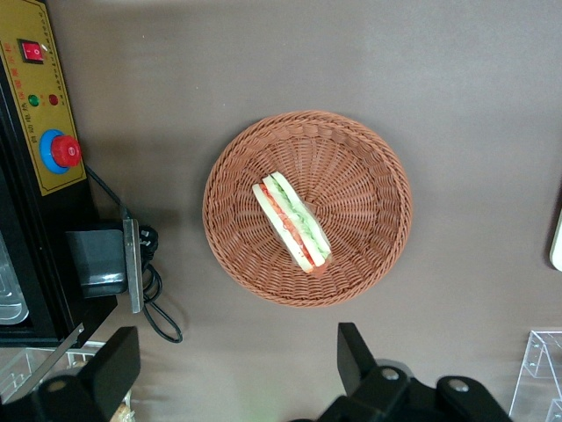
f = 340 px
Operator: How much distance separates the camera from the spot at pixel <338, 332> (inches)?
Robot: 5.8 in.
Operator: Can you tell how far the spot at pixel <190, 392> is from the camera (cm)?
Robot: 67.8 cm.
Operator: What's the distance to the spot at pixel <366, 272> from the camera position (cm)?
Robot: 51.9 cm from the camera.
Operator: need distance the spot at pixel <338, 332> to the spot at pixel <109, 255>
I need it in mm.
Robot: About 472 mm.
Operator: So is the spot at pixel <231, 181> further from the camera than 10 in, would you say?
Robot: Yep
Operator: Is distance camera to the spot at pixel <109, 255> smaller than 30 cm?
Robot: Nope
